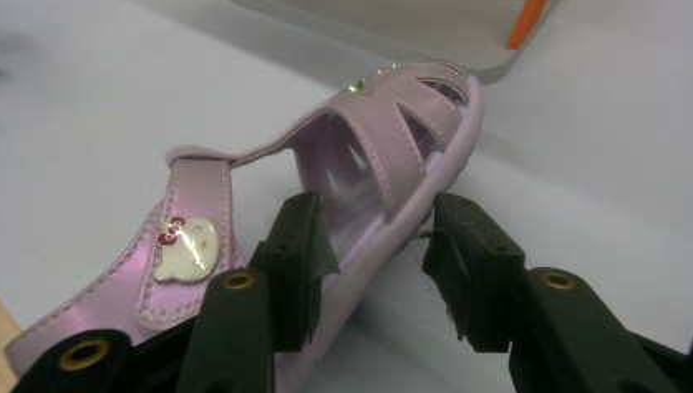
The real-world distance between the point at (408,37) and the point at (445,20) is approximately 0.033 m.
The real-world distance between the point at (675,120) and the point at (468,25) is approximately 0.130 m.
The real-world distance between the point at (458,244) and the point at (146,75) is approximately 0.247 m.
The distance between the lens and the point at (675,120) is 0.196 m.
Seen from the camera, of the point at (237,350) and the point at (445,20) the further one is the point at (445,20).
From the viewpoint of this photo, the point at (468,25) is 0.242 m away.
